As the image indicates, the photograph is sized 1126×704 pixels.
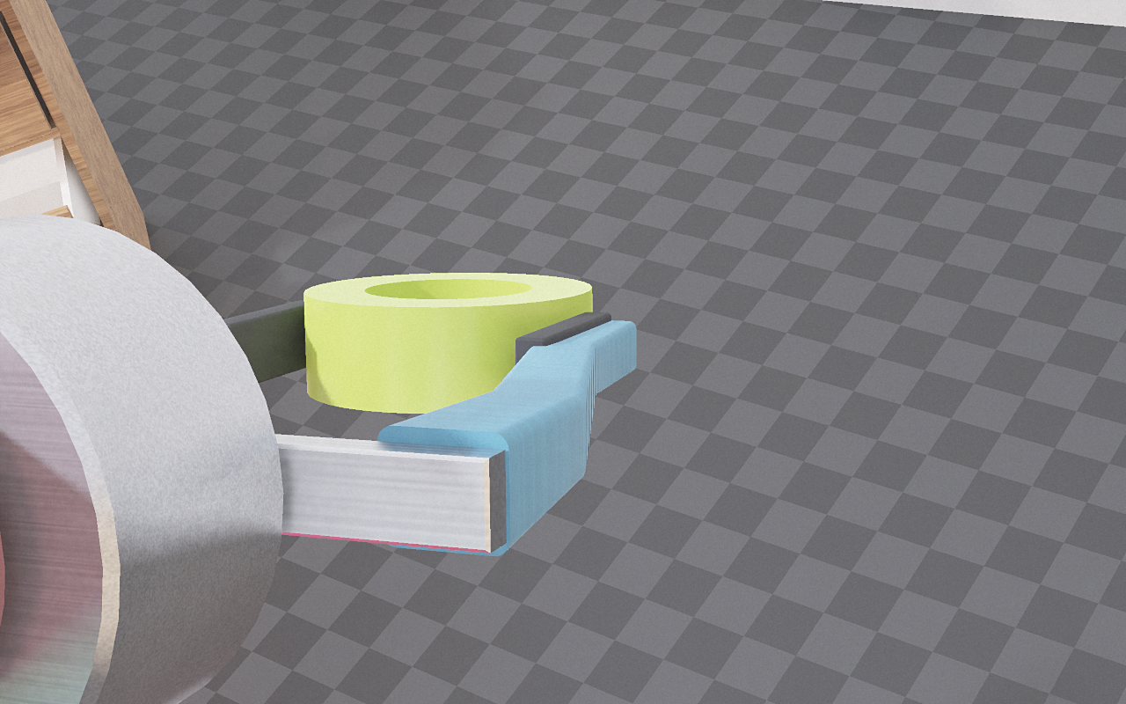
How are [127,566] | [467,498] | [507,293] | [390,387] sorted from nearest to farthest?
[127,566] → [467,498] → [390,387] → [507,293]

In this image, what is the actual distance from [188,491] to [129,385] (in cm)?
1.4

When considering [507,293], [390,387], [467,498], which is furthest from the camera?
[507,293]

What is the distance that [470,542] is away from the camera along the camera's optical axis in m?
0.214

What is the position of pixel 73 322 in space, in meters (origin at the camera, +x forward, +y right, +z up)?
(0.196, -0.053, 0.003)

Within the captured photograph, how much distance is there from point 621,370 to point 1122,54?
1895 millimetres

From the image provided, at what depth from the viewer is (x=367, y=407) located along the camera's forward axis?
325 millimetres

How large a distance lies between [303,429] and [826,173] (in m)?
0.645

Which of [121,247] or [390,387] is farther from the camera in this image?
[390,387]

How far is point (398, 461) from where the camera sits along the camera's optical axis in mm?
216

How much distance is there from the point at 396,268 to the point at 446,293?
1711 millimetres

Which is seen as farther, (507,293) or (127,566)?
(507,293)

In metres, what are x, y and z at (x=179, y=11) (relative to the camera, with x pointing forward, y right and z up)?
(2.626, -0.554, 0.492)

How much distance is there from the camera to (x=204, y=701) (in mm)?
1643

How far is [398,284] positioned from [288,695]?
4.355 feet

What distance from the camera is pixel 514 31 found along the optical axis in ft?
7.851

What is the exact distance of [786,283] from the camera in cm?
190.3

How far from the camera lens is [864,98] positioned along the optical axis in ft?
6.950

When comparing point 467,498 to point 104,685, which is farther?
point 467,498

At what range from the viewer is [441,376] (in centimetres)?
32.0

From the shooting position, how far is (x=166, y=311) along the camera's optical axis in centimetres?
21.2

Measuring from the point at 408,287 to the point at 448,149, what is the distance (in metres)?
1.880

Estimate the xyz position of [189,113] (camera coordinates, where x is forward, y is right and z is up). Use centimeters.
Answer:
(241.1, -49.6, 31.7)
